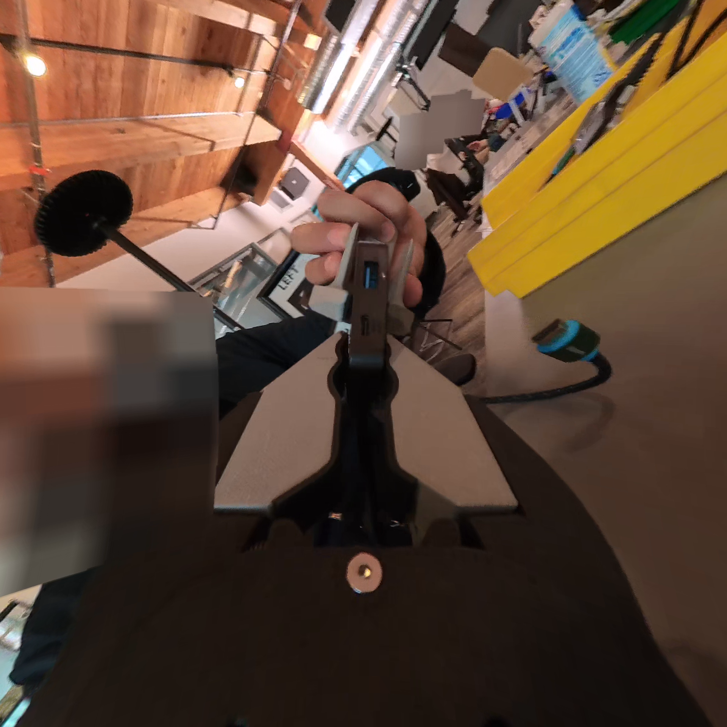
Camera-to-pixel (x=502, y=325) range? Give it in cm. Number only.
40.8
need distance pixel (x=110, y=152) to pixel (x=205, y=13)
Give it in cm. Number only.
136.0
Estimate the distance from the camera to pixel (x=577, y=164). Give it in cm. Number only.
29.4
